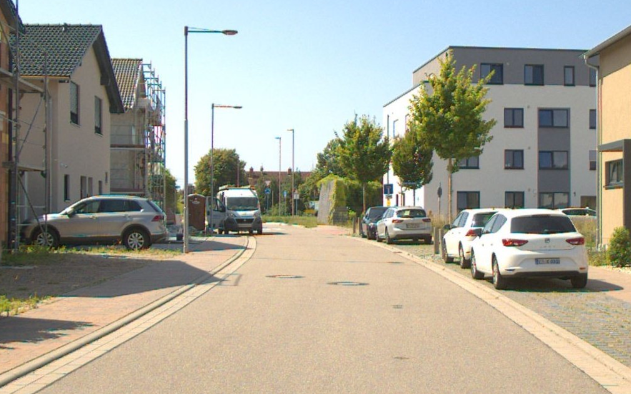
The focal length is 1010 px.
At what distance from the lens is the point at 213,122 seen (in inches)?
2082

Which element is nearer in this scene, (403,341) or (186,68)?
(403,341)

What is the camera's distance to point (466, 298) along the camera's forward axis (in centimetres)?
1728

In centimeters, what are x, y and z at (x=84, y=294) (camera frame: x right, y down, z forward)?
(-370, 148, 1629)

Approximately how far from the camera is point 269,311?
14625 millimetres

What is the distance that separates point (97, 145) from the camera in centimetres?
4002

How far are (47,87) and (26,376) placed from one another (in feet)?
82.6

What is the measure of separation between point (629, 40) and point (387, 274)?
12.3 m

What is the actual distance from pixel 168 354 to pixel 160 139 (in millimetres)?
47917

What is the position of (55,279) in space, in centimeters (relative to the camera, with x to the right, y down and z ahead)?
(-512, 155, 2007)

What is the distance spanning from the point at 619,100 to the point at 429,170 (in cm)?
3978

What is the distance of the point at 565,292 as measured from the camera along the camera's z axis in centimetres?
1783

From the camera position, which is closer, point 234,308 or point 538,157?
point 234,308

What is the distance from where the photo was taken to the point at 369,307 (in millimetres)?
15392

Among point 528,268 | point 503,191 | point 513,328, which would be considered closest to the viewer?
point 513,328

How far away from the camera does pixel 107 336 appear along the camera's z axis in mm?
11641

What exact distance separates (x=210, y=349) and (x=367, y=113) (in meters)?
44.1

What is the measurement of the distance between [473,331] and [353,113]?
1670 inches

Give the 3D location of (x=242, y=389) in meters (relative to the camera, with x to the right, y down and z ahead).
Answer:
(-0.61, 1.54, 8.44)

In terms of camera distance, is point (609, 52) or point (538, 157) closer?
point (609, 52)

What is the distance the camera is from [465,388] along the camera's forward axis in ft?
28.1

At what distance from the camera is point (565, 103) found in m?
72.1

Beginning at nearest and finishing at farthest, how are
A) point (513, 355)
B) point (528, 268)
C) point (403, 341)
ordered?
point (513, 355), point (403, 341), point (528, 268)
